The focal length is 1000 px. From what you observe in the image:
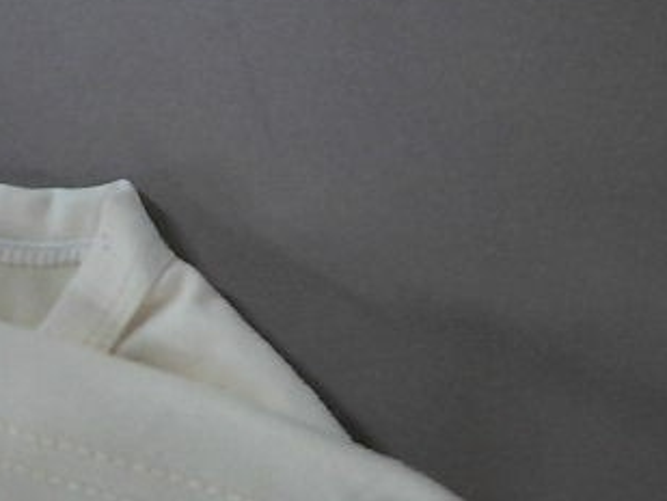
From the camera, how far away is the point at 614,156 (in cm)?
18.6

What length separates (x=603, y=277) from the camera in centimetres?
18.5

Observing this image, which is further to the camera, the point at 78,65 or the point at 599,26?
the point at 78,65

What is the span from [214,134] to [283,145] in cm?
1.6

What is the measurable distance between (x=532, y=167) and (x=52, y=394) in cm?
10.2

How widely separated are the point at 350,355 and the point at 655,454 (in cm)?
5.9

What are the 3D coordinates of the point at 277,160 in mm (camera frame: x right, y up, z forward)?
(-12, 18, 204)

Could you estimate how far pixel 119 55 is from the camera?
0.708 ft

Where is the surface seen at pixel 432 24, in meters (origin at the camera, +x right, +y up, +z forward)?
(0.020, 0.045, 0.197)

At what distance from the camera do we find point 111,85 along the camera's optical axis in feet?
0.707

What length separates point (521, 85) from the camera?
191 mm

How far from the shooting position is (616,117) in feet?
0.611

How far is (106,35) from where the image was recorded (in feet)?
0.711

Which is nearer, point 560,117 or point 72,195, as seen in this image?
point 560,117

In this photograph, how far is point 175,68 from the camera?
212 millimetres

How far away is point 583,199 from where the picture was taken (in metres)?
0.187

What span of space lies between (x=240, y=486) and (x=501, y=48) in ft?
0.315

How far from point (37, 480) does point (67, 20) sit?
0.097m

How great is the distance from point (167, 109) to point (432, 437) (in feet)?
0.285

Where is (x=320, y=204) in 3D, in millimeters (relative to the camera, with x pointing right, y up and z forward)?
(-3, 9, 201)
